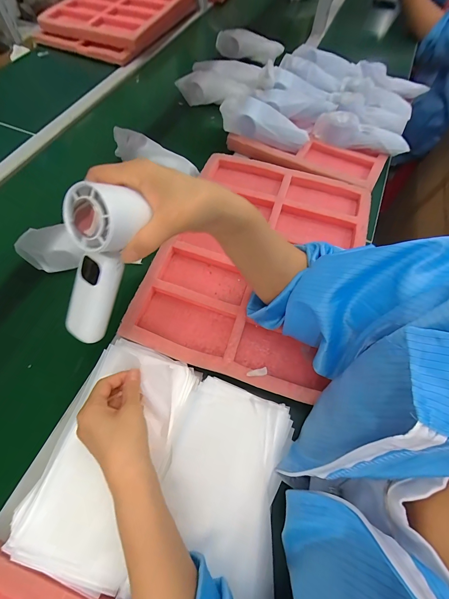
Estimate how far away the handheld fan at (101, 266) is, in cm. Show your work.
Edge pixels: (130, 189), (73, 336)
Actual size ~ 14.7 cm
Apparent size = sqrt((130 - 73)**2 + (336 - 189)**2) = 158 px
Focal length ~ 280 px
Depth = focal length * actual size / apparent size = 280 * 14.7 / 158 = 26.1 cm
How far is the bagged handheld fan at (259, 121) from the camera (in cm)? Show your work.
Edge pixels: (219, 107), (309, 138)
Actual size ~ 20.6 cm
Apparent size = sqrt((309 - 219)**2 + (138 - 107)**2) = 95 px
Depth = focal length * actual size / apparent size = 280 * 20.6 / 95 = 60.7 cm
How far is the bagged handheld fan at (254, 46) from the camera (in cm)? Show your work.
Edge pixels: (216, 39), (283, 52)
Actual size ~ 20.8 cm
Apparent size = sqrt((283 - 216)**2 + (52 - 39)**2) = 68 px
Depth = focal length * actual size / apparent size = 280 * 20.8 / 68 = 85.6 cm
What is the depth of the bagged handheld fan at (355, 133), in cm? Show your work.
Edge pixels: (312, 127), (409, 146)
Actual size ~ 21.3 cm
Apparent size = sqrt((409 - 312)**2 + (146 - 127)**2) = 99 px
Depth = focal length * actual size / apparent size = 280 * 21.3 / 99 = 60.2 cm
